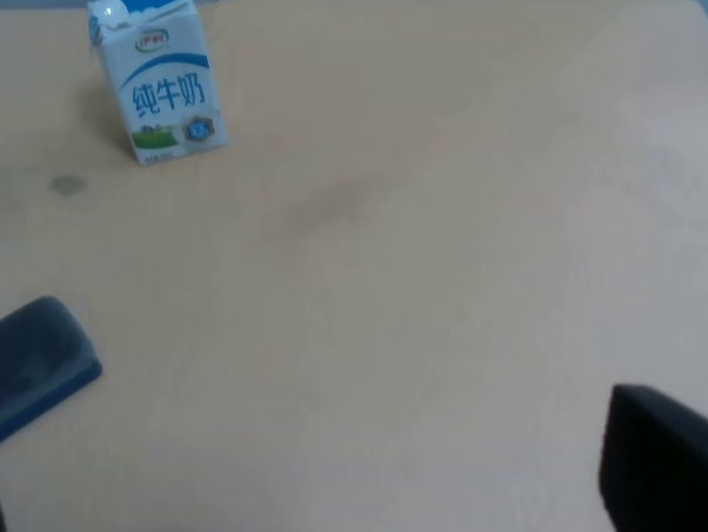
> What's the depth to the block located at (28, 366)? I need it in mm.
about 401 millimeters
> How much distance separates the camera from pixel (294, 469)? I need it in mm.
about 381 millimeters
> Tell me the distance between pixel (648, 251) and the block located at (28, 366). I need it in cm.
about 38.1 centimeters
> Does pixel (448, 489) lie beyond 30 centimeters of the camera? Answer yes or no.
yes
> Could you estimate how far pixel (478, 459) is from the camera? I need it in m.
about 0.383 meters
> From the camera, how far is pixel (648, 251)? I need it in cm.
about 46.8 centimeters
